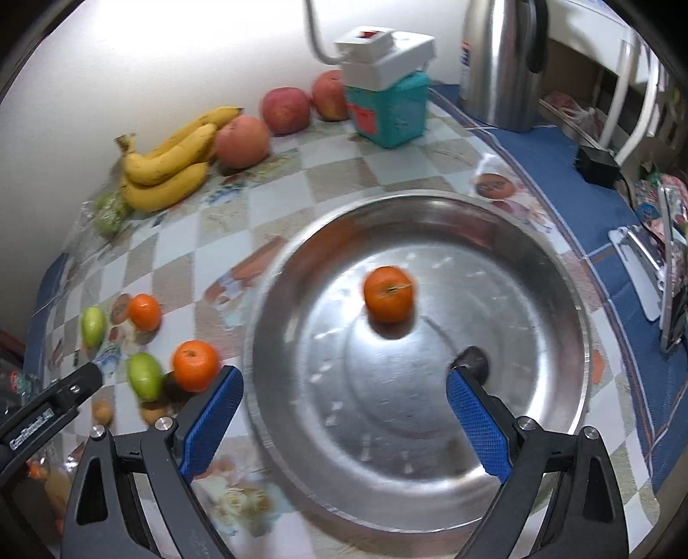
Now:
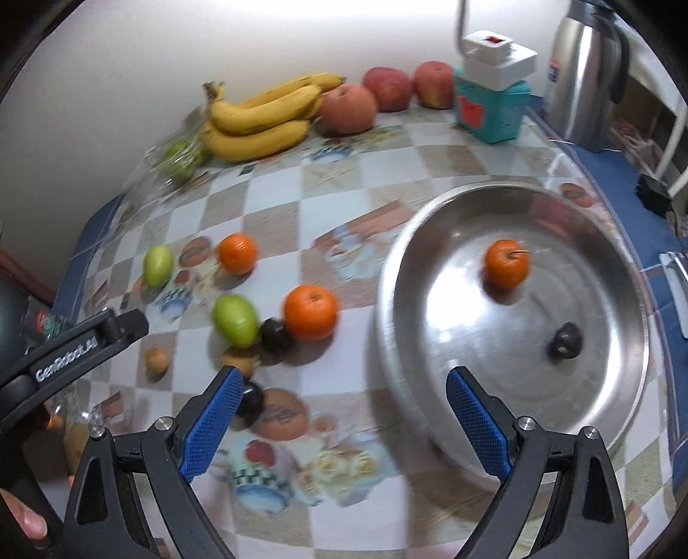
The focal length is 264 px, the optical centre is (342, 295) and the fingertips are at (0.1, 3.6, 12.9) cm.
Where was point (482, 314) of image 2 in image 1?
[365, 352]
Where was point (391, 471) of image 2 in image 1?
[287, 508]
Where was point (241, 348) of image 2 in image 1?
[150, 402]
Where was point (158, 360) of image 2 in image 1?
[102, 413]
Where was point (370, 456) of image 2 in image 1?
[265, 493]
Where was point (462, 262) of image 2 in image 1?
[341, 295]
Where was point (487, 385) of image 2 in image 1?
[372, 425]
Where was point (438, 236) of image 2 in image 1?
[306, 273]
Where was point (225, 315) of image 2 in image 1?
[134, 374]
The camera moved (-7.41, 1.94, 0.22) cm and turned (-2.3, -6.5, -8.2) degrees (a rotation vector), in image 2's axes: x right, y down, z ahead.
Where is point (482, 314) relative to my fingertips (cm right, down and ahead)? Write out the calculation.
Same point in image 1: (365, 352)
Lens distortion: too large to triangulate
Estimated depth ≈ 17.4 cm
Right of the camera ≈ 10.3 cm
Down from the camera ≈ 1.4 cm
From the fingertips = (right, down, depth) - fingertips = (10.3, 1.4, 17.4) - (0.1, 3.6, 12.9) = (10.2, -2.2, 4.5) cm
Between the fingers? no
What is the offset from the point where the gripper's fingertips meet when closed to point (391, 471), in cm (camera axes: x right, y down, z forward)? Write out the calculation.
Same point in image 1: (287, 508)
Lens distortion: too large to triangulate
Estimated depth ≈ 14.3 cm
Right of the camera ≈ 3.2 cm
Down from the camera ≈ 11.5 cm
From the fingertips = (right, down, depth) - fingertips = (3.2, 11.5, 14.3) - (0.1, 3.6, 12.9) = (3.1, 7.9, 1.4) cm
Between the fingers? no
